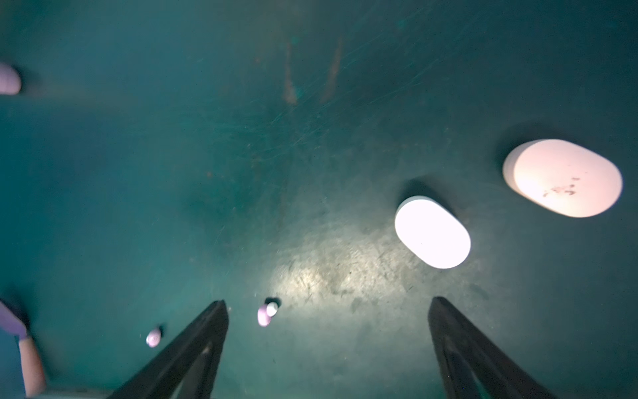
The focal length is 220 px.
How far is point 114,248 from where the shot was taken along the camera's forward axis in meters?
0.34

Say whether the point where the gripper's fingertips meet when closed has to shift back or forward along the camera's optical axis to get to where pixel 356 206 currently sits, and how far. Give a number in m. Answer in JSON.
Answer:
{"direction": "forward", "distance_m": 0.125}

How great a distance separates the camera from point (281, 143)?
0.774 ft

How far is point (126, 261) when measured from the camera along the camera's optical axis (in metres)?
0.34

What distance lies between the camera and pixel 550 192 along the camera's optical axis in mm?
151

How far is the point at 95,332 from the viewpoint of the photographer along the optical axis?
389 mm

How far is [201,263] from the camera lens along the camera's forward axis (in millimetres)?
293

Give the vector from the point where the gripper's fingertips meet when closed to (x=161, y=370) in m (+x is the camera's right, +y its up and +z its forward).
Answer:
(-0.043, 0.002, -0.033)

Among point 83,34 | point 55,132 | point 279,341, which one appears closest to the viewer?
point 279,341

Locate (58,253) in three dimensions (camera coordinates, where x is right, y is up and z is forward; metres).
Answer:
(-0.464, -0.120, 0.396)

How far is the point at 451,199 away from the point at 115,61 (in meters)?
0.43

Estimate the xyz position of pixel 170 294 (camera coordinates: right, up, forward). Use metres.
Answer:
(-0.216, -0.151, 0.319)

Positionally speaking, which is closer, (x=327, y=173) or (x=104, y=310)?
(x=327, y=173)

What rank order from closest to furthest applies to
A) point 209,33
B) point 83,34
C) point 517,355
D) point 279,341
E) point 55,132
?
1. point 517,355
2. point 209,33
3. point 279,341
4. point 83,34
5. point 55,132

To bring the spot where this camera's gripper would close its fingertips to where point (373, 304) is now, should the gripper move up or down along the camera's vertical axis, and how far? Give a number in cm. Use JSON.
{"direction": "down", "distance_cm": 6.6}

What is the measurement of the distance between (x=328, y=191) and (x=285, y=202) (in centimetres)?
5.1

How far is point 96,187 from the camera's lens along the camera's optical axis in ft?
1.12

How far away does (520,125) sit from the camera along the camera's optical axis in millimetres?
171

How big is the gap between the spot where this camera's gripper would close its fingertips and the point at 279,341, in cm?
22.3

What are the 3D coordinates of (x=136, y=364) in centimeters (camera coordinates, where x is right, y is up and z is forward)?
(-30.2, -28.0, 36.5)

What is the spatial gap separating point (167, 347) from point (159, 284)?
330 mm

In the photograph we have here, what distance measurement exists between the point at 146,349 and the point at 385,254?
1.330 ft

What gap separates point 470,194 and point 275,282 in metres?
0.22

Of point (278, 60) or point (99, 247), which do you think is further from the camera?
point (99, 247)

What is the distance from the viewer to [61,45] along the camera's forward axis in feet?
1.07

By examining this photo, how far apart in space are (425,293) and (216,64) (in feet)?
1.02

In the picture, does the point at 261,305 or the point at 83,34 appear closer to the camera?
the point at 261,305
